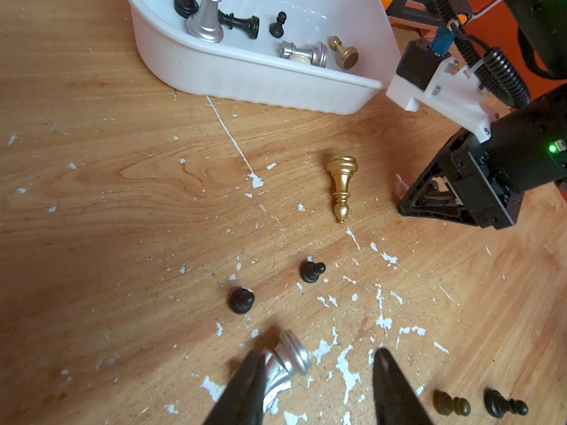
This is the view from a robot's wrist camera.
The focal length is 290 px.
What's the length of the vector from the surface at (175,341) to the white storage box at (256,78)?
The distance is about 18.0 cm.
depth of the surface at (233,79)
I'd say 22.8 cm.
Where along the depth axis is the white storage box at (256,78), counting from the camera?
Roughly 22.9 cm.
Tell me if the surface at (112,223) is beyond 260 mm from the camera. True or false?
False
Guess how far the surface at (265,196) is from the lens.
The surface at (265,196) sits about 24.7 cm away.
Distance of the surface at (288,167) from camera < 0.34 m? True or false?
True
